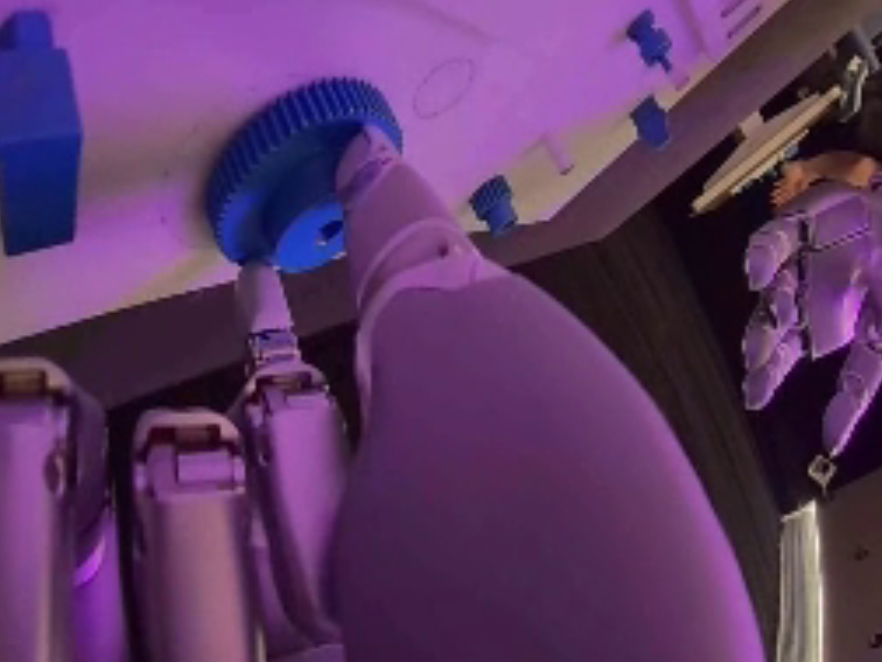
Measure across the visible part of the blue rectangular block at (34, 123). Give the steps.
Physical span ≈ 3.1 cm
Edges: (21, 11), (49, 248)
Span in pixels = √((49 − 21)² + (248 − 11)²) = 239 px
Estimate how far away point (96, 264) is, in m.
0.116
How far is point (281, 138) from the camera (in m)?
0.107
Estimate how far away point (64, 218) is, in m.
0.063
